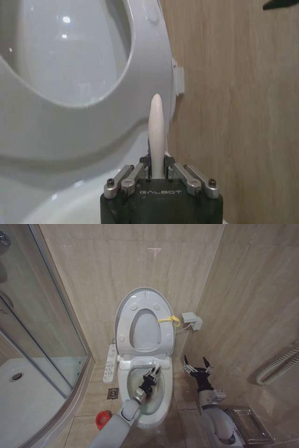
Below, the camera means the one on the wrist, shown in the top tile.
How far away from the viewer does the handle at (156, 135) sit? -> 18.2 cm
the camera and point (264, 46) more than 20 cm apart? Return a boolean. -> true
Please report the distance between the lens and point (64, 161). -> 21.7 cm
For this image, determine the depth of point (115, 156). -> 27.2 cm
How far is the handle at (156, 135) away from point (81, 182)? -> 14.9 cm
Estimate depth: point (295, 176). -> 40.5 cm
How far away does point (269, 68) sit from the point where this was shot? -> 43.3 cm
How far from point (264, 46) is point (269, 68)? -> 5.2 cm
